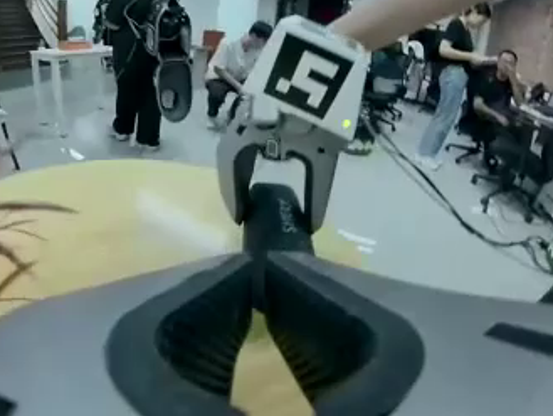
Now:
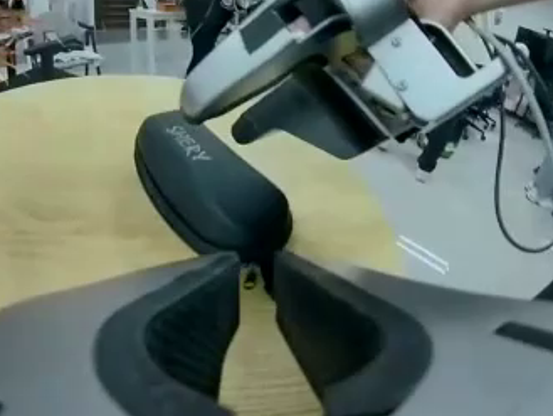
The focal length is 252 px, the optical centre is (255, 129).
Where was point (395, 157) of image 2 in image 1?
hidden
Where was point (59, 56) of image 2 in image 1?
out of view
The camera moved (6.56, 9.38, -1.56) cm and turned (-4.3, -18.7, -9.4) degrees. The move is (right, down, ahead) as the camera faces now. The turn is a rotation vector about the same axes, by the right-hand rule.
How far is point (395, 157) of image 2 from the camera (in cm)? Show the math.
Match in image 1: hidden, so can't triangulate
Depth by eye ≈ 185.5 cm
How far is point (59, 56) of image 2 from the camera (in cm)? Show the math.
Match in image 1: out of view, so can't triangulate
Depth by eye ≈ 143.6 cm
